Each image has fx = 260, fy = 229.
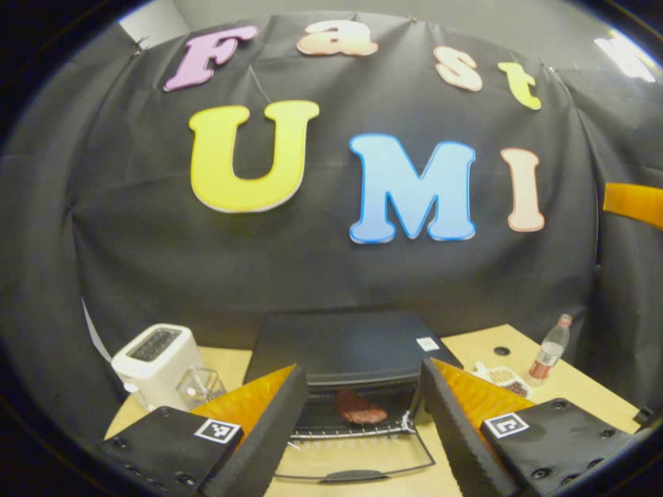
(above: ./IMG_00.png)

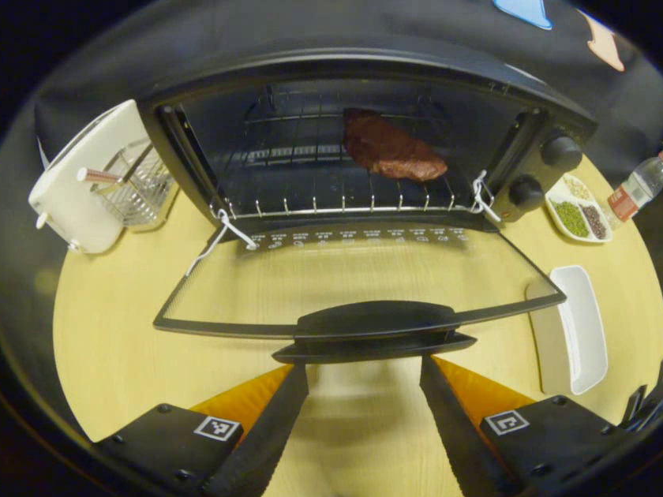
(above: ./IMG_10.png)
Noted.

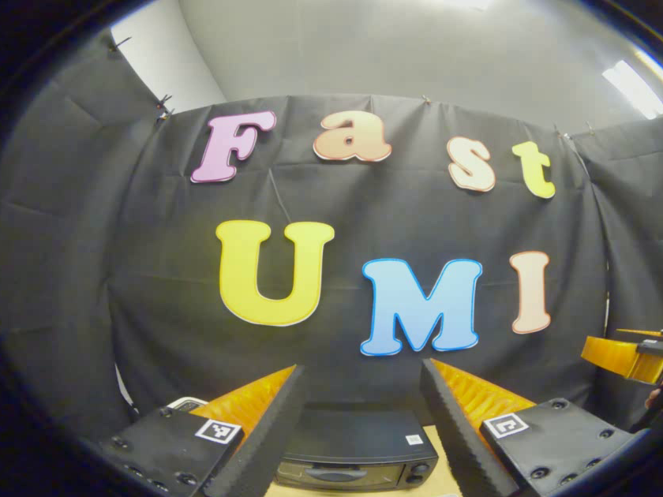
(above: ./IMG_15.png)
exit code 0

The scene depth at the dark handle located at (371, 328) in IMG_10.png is 11 centimetres.
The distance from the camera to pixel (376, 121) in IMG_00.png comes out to 59 centimetres.
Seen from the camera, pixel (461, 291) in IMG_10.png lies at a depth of 20 centimetres.
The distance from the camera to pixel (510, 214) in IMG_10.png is 22 centimetres.
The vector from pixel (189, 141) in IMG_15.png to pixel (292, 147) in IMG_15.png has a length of 45 centimetres.
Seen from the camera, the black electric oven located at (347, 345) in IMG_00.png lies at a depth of 42 centimetres.
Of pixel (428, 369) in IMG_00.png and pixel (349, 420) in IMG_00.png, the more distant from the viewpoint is pixel (349, 420) in IMG_00.png.
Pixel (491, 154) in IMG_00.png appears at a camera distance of 60 centimetres.
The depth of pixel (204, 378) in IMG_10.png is 18 centimetres.
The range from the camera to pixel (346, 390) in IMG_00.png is 42 centimetres.
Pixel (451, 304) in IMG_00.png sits 68 centimetres from the camera.
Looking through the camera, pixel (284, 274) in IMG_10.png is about 23 centimetres away.
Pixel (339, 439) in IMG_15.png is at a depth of 38 centimetres.
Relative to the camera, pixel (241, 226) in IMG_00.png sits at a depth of 59 centimetres.
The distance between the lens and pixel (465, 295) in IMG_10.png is 20 centimetres.
